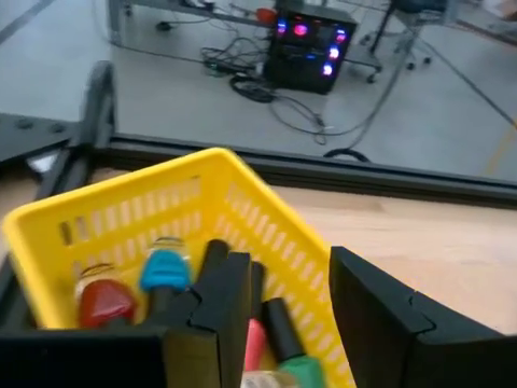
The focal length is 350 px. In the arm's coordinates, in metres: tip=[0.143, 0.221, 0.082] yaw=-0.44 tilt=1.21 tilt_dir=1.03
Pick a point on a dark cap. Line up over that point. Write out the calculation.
Dark cap: pixel (260, 273)
Where the gripper would land: (237, 359)
Offset right in the image ≈ 0.008 m
Offset up in the image ≈ 0.042 m
Image right, in the arm's axes = (cos(yaw), sin(yaw)) = (cos(-0.44), sin(-0.44)) = (0.905, -0.426)
Image up, in the arm's axes = (-sin(yaw), cos(yaw)) = (0.426, 0.905)
Move = offset right · image right + offset up · image up = 0.008 · (0.905, -0.426) + 0.042 · (0.426, 0.905) = (0.025, 0.035) m
New position = tip + move = (0.143, 0.221) + (0.025, 0.035) = (0.168, 0.256) m
Length of the move = √(0.025² + 0.035²) = 0.043 m
Lined up before moving (within 0.02 m)? 0.043 ≥ 0.02, so no
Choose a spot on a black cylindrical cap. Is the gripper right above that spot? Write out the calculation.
Black cylindrical cap: pixel (281, 334)
Where the gripper would land: (237, 359)
Offset right in the image ≈ 0.020 m
Offset up in the image ≈ 0.013 m
Image right, in the arm's axes = (cos(yaw), sin(yaw)) = (cos(-0.44), sin(-0.44)) = (0.905, -0.426)
Image up, in the arm's axes = (-sin(yaw), cos(yaw)) = (0.426, 0.905)
Move = offset right · image right + offset up · image up = 0.020 · (0.905, -0.426) + 0.013 · (0.426, 0.905) = (0.024, 0.003) m
New position = tip + move = (0.143, 0.221) + (0.024, 0.003) = (0.167, 0.224) m
Length of the move = √(0.024² + 0.003²) = 0.024 m
Lined up (within 0.02 m)? 0.024 ≥ 0.02, so no
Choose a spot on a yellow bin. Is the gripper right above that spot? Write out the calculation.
Yellow bin: pixel (197, 198)
Where the gripper would land: (237, 359)
Offset right in the image ≈ -0.032 m
Offset up in the image ≈ 0.081 m
Image right, in the arm's axes = (cos(yaw), sin(yaw)) = (cos(-0.44), sin(-0.44)) = (0.905, -0.426)
Image up, in the arm's axes = (-sin(yaw), cos(yaw)) = (0.426, 0.905)
Move = offset right · image right + offset up · image up = -0.032 · (0.905, -0.426) + 0.081 · (0.426, 0.905) = (0.006, 0.087) m
New position = tip + move = (0.143, 0.221) + (0.006, 0.087) = (0.149, 0.308) m
Length of the move = √(0.006² + 0.087²) = 0.087 m
Lined up (within 0.02 m)? 0.087 ≥ 0.02, so no
